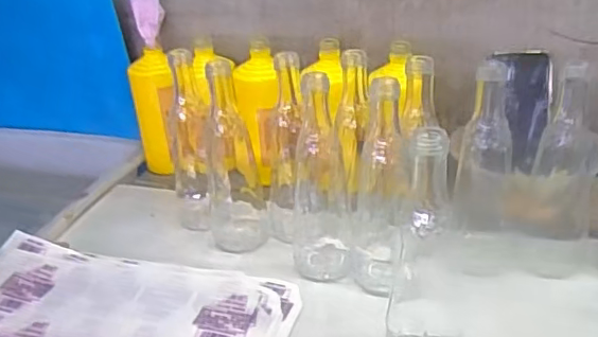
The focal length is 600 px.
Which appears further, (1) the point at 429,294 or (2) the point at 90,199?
(2) the point at 90,199

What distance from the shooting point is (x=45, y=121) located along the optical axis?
3.385ft

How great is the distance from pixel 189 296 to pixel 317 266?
0.14 metres

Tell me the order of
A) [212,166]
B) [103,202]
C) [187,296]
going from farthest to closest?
[103,202]
[212,166]
[187,296]

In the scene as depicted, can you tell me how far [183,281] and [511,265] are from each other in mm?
340

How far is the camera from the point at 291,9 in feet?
2.67

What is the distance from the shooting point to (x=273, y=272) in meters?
0.65

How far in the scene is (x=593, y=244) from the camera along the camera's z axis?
605mm

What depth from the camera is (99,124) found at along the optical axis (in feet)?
3.54

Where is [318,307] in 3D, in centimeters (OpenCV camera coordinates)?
(1.9, 13.7, 59.5)

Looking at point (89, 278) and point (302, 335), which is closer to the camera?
point (302, 335)

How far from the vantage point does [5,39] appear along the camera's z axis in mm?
941

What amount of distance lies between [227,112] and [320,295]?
218mm

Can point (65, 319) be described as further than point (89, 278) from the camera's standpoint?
No

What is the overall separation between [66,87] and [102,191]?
26.8 centimetres

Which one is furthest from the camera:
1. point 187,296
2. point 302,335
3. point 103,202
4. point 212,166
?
point 103,202

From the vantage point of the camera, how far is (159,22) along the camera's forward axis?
866 mm

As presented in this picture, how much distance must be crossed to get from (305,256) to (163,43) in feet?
1.42

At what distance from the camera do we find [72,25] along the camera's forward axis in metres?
0.99

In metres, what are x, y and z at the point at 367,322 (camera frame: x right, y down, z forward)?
(0.064, 0.145, 0.566)

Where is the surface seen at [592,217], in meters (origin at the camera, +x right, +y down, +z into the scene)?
(0.295, 0.050, 0.608)

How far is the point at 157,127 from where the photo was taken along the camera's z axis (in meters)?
0.90

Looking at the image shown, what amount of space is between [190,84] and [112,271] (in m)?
0.23
